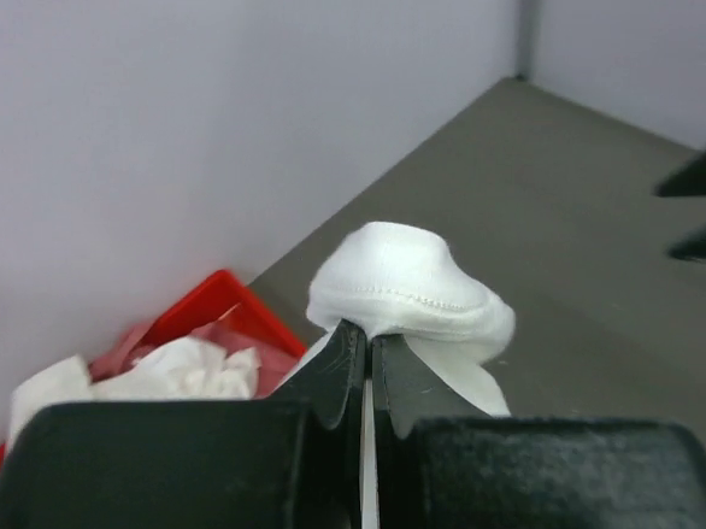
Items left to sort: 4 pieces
Prompt: Estimate the distance from the camera to the point at <406, 294>. (Unit: cm) Tell me briefly.
Response: About 12.3 centimeters from the camera.

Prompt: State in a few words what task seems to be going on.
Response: Picking up pieces of fabric

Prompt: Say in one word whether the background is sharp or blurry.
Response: Blurry

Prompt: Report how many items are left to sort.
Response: 4 pieces

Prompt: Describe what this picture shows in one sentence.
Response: A dark two-jawed gripper pinches a piece of white fabric above a grey surface, with a red container of white and reddish fabric beside a pale wall.

